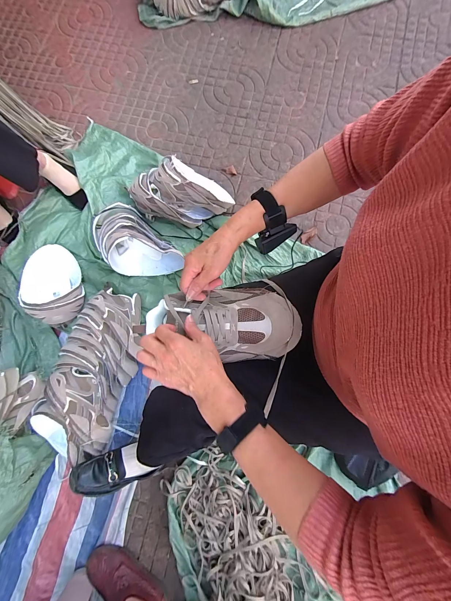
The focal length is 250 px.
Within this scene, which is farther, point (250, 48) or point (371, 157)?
point (250, 48)

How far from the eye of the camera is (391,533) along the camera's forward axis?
0.20m

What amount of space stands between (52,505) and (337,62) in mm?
1819

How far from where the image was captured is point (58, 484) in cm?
73.3

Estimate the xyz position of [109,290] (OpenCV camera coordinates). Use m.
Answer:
(-0.351, -0.029, 0.764)

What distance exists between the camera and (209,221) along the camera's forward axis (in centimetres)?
87.7

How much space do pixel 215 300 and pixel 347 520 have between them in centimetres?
32.7

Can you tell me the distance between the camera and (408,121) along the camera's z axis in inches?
9.23

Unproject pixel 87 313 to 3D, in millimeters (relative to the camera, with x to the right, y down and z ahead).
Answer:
(-386, 35, 707)

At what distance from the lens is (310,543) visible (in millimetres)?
239

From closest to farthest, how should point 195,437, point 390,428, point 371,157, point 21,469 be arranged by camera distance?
point 390,428 → point 371,157 → point 195,437 → point 21,469

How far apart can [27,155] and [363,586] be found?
1.04 m

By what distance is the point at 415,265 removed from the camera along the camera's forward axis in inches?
7.99

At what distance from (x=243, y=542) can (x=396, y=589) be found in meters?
0.64

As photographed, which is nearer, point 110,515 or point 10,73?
point 110,515

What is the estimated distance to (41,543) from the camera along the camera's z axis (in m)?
0.69

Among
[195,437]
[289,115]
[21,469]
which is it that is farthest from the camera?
[289,115]

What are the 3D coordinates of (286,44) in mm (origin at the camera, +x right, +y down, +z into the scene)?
(249, -1042, 1030)

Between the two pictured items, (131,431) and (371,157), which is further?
(131,431)

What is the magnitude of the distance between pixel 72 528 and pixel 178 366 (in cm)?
73.7

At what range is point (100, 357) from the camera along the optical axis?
26.65 inches

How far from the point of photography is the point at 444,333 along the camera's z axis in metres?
0.17

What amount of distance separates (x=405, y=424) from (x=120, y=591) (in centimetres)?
84.9
